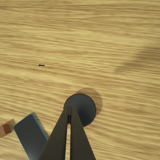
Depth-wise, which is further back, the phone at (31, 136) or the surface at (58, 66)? The surface at (58, 66).
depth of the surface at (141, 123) 314 millimeters.
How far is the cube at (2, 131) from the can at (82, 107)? 227 millimeters.
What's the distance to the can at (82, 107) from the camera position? 294 millimeters.
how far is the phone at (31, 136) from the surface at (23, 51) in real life 270 millimeters.
